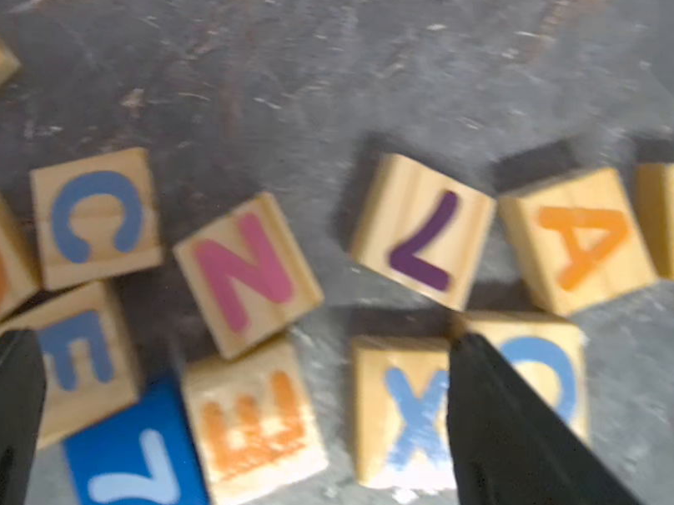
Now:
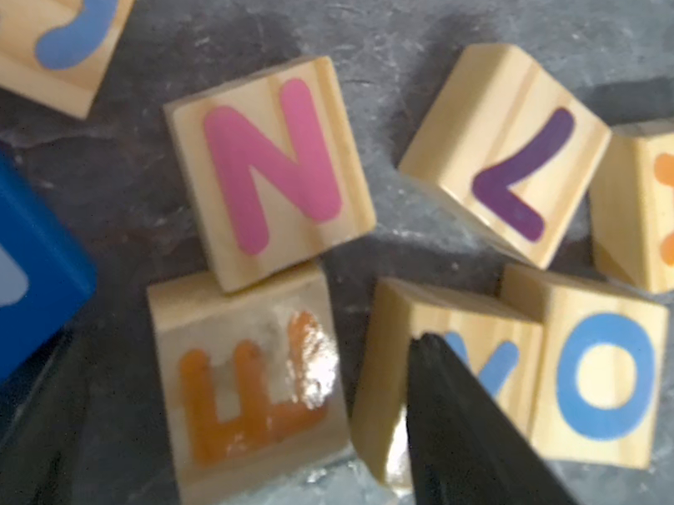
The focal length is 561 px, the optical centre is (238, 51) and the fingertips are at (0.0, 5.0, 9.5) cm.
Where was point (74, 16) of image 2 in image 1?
[124, 217]
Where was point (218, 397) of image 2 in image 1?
[229, 432]
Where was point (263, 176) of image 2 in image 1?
[238, 280]
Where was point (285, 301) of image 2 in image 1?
[268, 362]
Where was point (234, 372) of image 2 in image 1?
[238, 414]
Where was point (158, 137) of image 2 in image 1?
[180, 265]
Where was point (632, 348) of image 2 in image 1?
[550, 361]
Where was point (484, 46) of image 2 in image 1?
[388, 155]
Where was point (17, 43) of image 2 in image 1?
[103, 249]
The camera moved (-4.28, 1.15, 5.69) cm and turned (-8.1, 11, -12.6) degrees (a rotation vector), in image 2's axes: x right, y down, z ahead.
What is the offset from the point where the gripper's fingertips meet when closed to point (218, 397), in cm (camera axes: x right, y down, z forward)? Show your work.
Same point in image 1: (229, 432)
Lens distortion: small
Corrected for the turn = (229, 432) rotated by (8.1, -11, 12.6) degrees = (54, 315)
Disparity in x = 54 - 218 = -164 px
Pixels from centre = 54 - 238 = -184 px
Depth = (focal length * move right - pixels from centre * move ahead) / disparity = (561 * (-4.28) - (-184) * 5.69) / (-164) = (-2401.08 - (-1046.96)) / (-164) = -1354.12 / (-164) = 8.3 cm
Right of the camera ≈ -0.3 cm
Down from the camera ≈ 4.8 cm
From the fingertips = (right, down, depth) - fingertips = (-0.3, 4.8, 8.3) - (0.0, 5.0, 9.5) = (-0.3, -0.2, -1.2) cm
Would closing now pinch that exact spot? yes
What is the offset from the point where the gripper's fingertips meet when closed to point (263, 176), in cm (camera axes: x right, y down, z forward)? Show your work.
Same point in image 1: (238, 280)
Lens distortion: small
Corrected for the turn = (238, 280) rotated by (8.1, -11, 12.6) degrees = (91, 180)
Disparity in x = 91 - 263 = -172 px
Pixels from centre = 91 - 238 = -147 px
Depth = (focal length * move right - pixels from centre * move ahead) / disparity = (561 * (-4.28) - (-147) * 5.69) / (-172) = (-2401.08 - (-836.43)) / (-172) = -1564.65 / (-172) = 9.1 cm
Right of the camera = (x - centre x) * depth / focal length = (263 - 238) * 9.1 / 561 = 0.4 cm
Down from the camera = (y - centre y) * depth / focal length = (176 - 51) * 9.1 / 561 = 2.0 cm
From the fingertips = (right, down, depth) - fingertips = (0.4, 2.0, 9.1) - (0.0, 5.0, 9.5) = (0.4, -3.0, -0.4) cm
Would closing now pinch that exact spot? no
